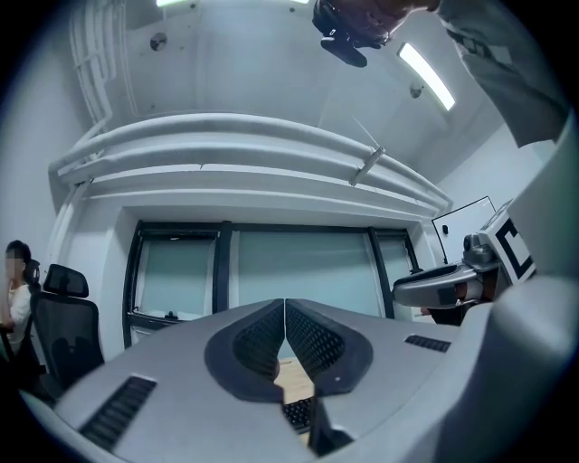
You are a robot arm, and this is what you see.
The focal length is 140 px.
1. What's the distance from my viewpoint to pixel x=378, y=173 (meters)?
1.010 m
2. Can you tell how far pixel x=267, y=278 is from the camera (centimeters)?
112.2 cm
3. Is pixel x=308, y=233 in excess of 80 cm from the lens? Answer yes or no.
yes
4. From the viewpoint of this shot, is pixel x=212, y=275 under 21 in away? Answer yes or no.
no
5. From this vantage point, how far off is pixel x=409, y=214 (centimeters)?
148.4 cm
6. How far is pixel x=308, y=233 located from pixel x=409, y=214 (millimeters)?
1459 mm
